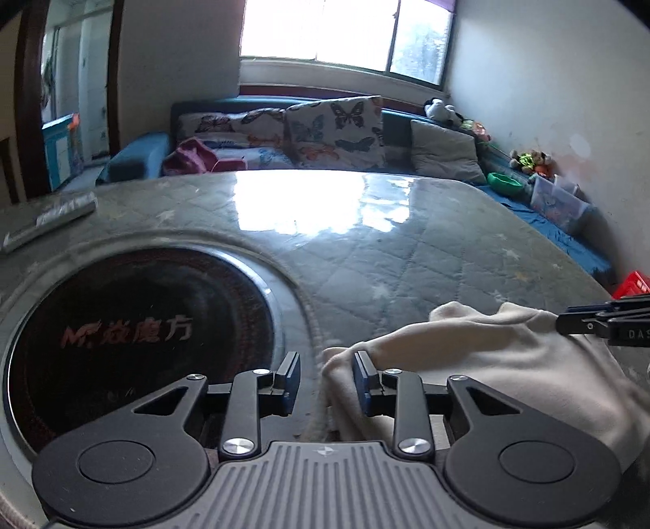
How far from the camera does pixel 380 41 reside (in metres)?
2.093

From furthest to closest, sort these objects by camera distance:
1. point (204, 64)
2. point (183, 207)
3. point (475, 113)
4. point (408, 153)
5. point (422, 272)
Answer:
point (475, 113)
point (408, 153)
point (204, 64)
point (183, 207)
point (422, 272)

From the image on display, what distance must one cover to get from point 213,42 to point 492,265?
1.917 m

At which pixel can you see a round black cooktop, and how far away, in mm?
(134,334), 184 mm

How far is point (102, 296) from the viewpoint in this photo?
205 millimetres

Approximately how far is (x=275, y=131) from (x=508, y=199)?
155.3cm

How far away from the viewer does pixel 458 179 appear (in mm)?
1840

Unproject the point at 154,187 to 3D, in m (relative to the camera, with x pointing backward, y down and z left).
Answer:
(-0.384, -0.148, 0.260)

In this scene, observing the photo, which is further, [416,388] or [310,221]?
[310,221]

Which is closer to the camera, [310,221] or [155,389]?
[155,389]

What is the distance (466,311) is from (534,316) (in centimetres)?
6.8

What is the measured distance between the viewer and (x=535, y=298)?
0.919 feet

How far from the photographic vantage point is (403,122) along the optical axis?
71.94 inches

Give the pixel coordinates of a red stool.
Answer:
(634, 285)

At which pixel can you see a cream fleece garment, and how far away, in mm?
(487, 366), 170 mm

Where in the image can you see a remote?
(48,224)

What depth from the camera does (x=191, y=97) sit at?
4.653ft

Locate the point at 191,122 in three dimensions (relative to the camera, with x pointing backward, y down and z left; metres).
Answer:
(-1.364, -0.899, 0.745)

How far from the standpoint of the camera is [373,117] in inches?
65.84

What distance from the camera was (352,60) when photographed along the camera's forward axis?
2.173m

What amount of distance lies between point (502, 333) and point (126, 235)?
14.63 inches
